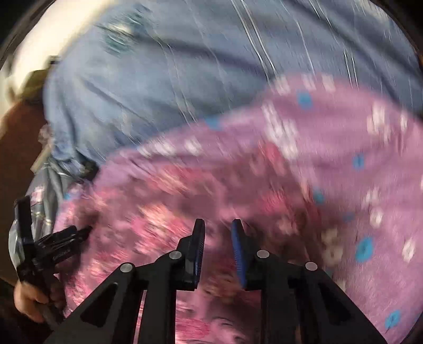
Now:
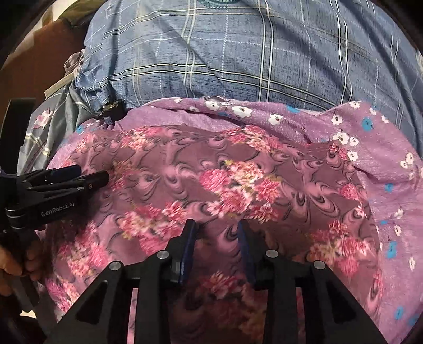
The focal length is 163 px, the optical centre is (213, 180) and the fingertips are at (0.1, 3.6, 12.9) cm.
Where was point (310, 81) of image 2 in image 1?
[226, 83]
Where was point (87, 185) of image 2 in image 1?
[77, 237]
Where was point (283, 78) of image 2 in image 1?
[198, 95]
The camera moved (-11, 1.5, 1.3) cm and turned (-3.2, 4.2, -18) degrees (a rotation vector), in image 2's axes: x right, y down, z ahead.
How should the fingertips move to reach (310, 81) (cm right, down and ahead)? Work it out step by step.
Match in image 1: (226, 83)
Lens distortion: too large to triangulate
Depth ≈ 19.7 cm
Right of the camera ≈ 16.0 cm
Down from the camera ≈ -16.4 cm
Offset = (right, down, depth) - fingertips = (16.0, -16.4, 19.7) - (0.1, 3.6, 12.9) = (15.9, -20.0, 6.8) cm
Between the fingers? no
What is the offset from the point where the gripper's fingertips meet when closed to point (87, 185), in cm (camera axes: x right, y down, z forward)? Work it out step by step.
Match in image 1: (77, 237)
Lens distortion: too large to triangulate
Depth ≈ 13.5 cm
Right of the camera ≈ -13.6 cm
Down from the camera ≈ 0.6 cm
Offset = (right, down, depth) - fingertips = (-13.6, 0.6, 13.5) - (0.1, 3.6, 12.9) = (-13.7, -3.0, 0.6) cm
Between the fingers? no
